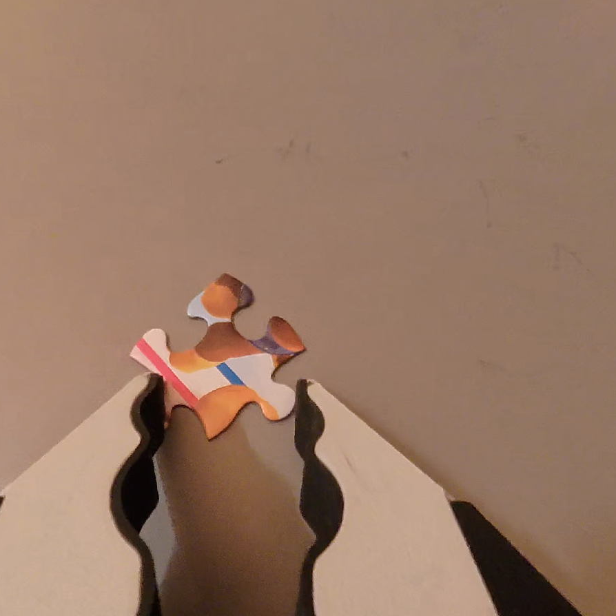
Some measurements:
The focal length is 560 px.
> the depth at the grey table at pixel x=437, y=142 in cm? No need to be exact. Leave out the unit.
20
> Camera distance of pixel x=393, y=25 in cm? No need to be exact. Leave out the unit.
22
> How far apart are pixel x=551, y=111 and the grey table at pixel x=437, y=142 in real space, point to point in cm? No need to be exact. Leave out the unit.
4
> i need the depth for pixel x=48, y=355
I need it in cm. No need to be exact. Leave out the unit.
15
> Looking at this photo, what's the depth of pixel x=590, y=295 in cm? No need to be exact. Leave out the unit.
19
